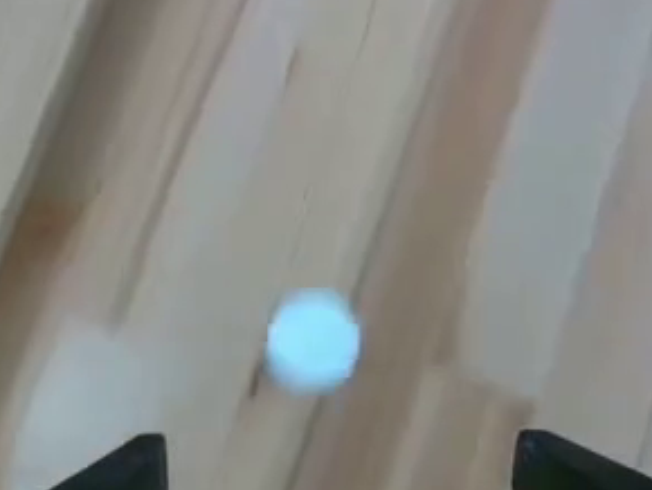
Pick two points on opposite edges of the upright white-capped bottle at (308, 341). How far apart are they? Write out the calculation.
True span ≈ 2.7 cm
Edges: (266, 341), (360, 341)
Span in pixels = 360 - 266 = 94 px
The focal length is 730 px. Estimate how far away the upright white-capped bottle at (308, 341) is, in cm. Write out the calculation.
Depth = focal length · true span / span in pixels = 730 · 2.7 / 94 = 21.0 cm
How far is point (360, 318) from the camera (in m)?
0.269
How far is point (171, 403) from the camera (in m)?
0.262
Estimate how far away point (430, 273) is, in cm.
27.2
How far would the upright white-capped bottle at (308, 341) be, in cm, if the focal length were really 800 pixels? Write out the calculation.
Depth = focal length · true span / span in pixels = 800 · 2.7 / 94 = 23.0 cm
